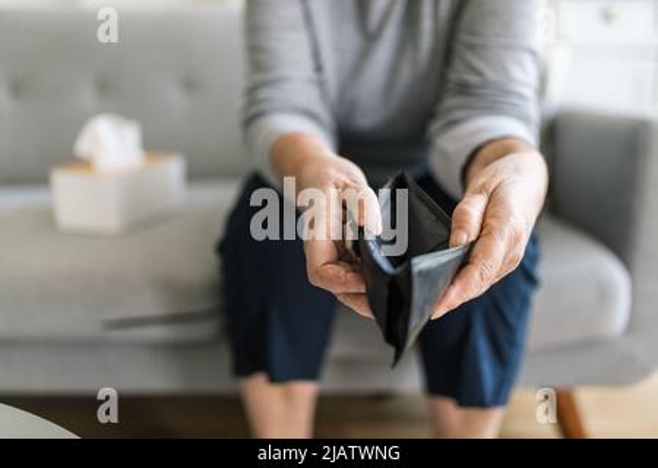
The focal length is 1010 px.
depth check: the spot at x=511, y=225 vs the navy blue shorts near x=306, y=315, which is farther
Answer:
navy blue shorts near x=306, y=315
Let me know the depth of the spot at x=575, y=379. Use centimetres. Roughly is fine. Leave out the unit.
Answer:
130
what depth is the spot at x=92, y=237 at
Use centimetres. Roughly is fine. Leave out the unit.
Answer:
132
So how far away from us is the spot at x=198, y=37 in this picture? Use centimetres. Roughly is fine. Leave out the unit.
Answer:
165
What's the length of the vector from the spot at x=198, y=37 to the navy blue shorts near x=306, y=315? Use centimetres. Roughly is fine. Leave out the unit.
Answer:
67
